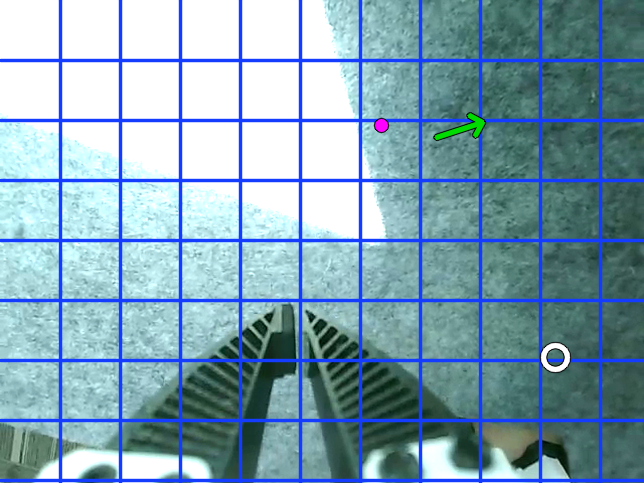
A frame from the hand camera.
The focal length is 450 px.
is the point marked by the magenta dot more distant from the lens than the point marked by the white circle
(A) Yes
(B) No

B

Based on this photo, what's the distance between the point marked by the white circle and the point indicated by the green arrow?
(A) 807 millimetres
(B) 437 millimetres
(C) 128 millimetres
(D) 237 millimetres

C

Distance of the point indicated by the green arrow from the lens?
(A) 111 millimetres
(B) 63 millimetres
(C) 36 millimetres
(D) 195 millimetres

D

